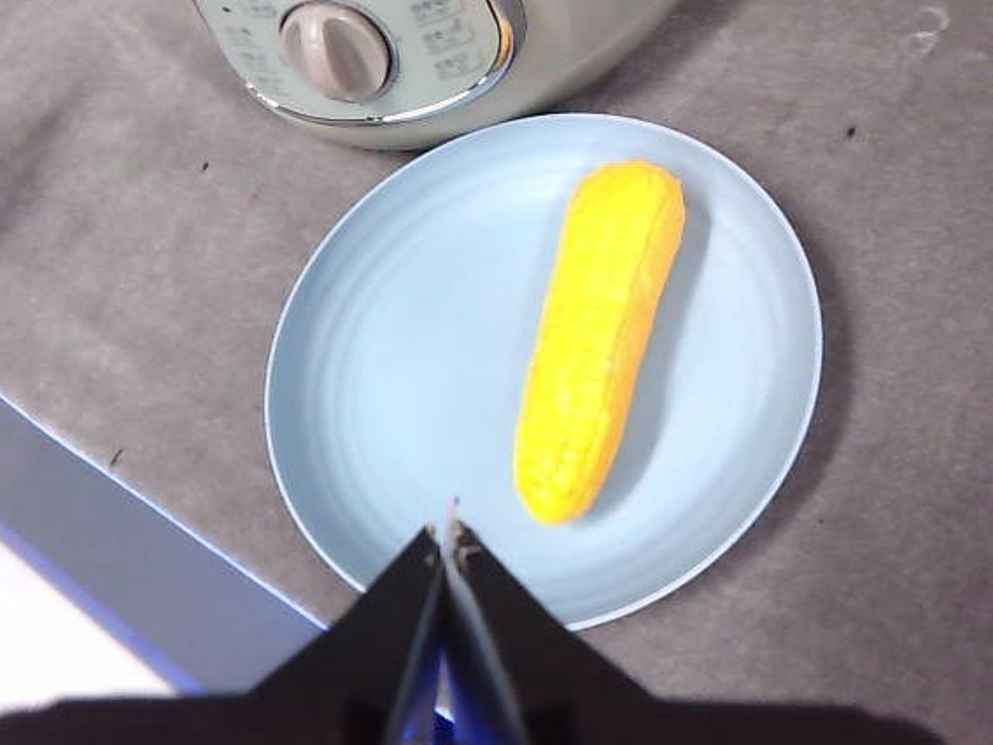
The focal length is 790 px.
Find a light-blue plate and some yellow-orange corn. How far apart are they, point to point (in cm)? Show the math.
Light-blue plate: at (382, 361), depth ~ 32.2 cm
Yellow-orange corn: at (603, 340), depth ~ 25.5 cm
Offset in the image plane ~ 7.7 cm
Depth offset = 32.2 - 25.5 = 6.7 cm
Distance = sqrt(offset in the image plane**2 + depth offset**2) = sqrt(7.7**2 + 6.7**2) = 10.2 cm
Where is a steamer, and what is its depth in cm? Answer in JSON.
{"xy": [400, 34], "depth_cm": 27.5}
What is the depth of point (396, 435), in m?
0.307
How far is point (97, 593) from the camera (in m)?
0.384
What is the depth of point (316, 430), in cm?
31.1
